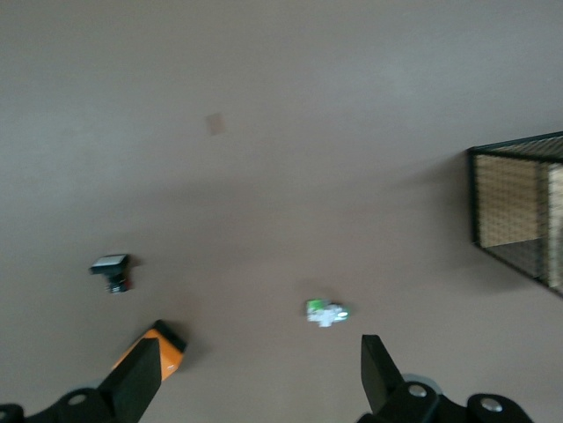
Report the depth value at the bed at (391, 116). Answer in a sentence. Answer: I don't see any bed in this image.
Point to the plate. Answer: No plate in view, so I can't say.
Can the camera see the orange block right now? Answer: yes
